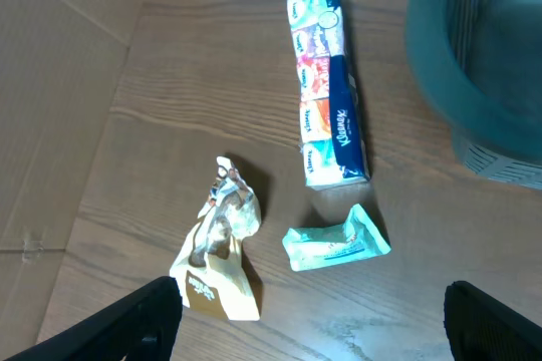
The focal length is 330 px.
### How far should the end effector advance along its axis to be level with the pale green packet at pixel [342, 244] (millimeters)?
233 mm

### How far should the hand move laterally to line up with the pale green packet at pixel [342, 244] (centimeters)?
3.5 cm to the right

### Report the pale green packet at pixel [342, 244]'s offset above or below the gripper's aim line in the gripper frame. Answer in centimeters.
15.7 cm down

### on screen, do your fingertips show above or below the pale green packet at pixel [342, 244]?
below

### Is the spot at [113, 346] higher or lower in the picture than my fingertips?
lower

